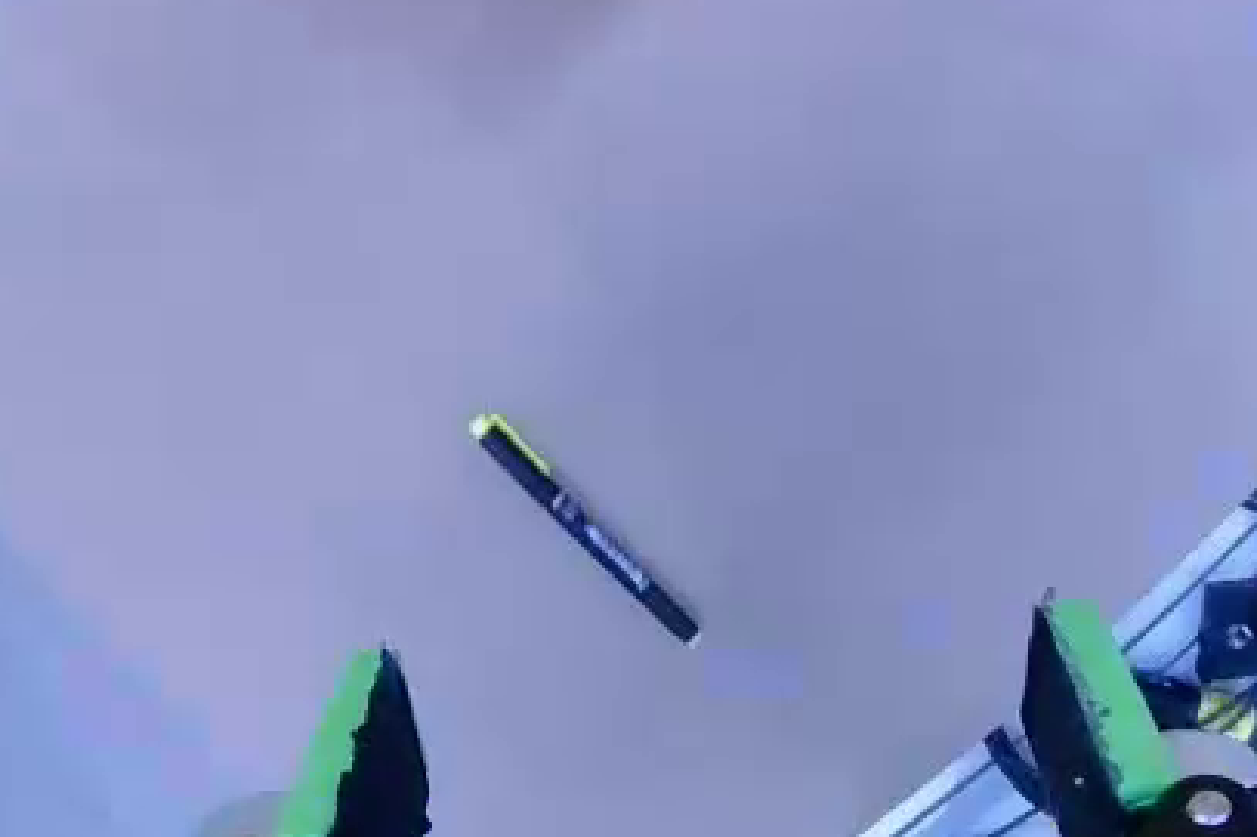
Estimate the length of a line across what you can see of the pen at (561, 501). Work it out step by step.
Actual size ≈ 13.4 cm
Edge pixels: (477, 417), (698, 638)
Size in the image = √((698 - 477)² + (638 - 417)²) = 313 px
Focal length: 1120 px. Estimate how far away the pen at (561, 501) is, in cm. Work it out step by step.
Distance from the camera = focal length · actual size / size in the image = 1120 · 13.4 / 313 = 47.9 cm
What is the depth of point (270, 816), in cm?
10.4
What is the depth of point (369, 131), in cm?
45.4
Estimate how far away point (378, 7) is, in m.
0.443
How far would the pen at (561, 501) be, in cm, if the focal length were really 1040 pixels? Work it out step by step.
Distance from the camera = focal length · actual size / size in the image = 1040 · 13.4 / 313 = 44.5 cm
